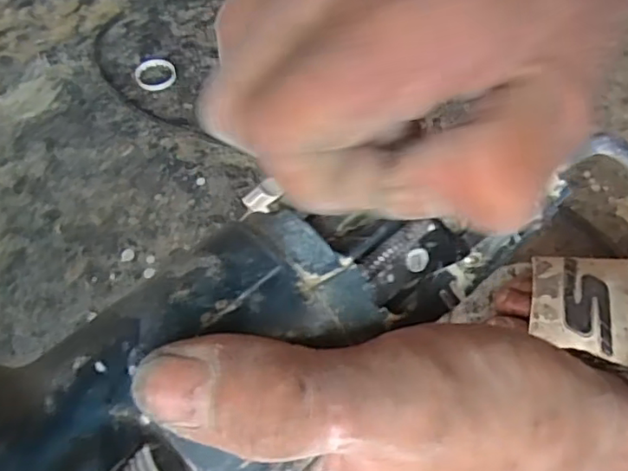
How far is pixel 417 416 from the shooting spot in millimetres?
119

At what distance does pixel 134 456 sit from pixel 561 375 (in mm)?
98

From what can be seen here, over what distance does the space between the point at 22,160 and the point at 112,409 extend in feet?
1.699

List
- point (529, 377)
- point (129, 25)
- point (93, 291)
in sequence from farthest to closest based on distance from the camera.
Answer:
point (129, 25), point (93, 291), point (529, 377)

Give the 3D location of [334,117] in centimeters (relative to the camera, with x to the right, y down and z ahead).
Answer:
(0.4, -2.3, 11.2)

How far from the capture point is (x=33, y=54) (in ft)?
2.142

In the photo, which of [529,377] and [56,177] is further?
[56,177]

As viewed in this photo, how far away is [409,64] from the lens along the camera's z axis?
110 mm

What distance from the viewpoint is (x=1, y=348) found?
45.7 centimetres

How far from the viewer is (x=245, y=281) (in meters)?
0.134

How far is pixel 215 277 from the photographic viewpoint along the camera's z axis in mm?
135

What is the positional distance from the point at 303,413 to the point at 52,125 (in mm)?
567

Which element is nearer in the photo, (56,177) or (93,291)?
(93,291)

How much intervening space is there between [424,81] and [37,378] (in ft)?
0.333

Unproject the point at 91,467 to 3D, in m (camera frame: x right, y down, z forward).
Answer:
(-0.043, 0.045, 0.113)

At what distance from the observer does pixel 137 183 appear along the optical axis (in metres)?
0.556

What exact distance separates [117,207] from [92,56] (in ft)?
0.679

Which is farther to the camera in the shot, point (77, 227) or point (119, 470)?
point (77, 227)

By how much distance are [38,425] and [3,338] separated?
15.57 inches

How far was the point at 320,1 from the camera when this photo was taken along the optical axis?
0.120 metres

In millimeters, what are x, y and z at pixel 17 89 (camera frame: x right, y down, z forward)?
(-318, -156, 628)

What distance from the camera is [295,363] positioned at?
0.115 meters

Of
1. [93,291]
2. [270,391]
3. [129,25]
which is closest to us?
[270,391]
